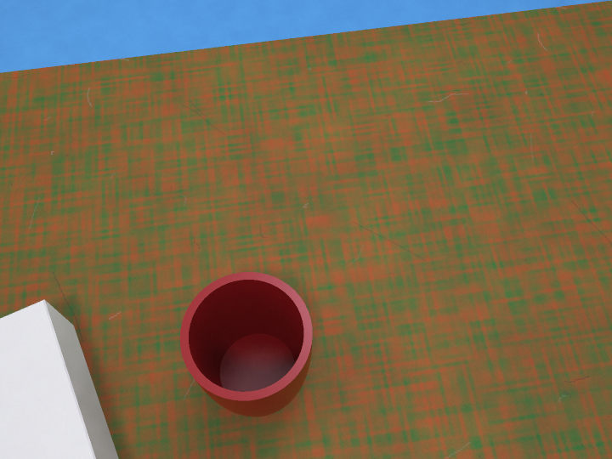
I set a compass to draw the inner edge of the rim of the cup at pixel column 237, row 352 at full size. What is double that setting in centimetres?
5.2 centimetres
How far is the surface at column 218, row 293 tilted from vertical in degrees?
1 degree
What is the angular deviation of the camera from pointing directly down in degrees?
26 degrees
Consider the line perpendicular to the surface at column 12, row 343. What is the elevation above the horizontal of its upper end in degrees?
90 degrees
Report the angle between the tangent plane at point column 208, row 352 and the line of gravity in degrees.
5 degrees
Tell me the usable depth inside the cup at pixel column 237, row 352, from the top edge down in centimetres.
7.1 centimetres
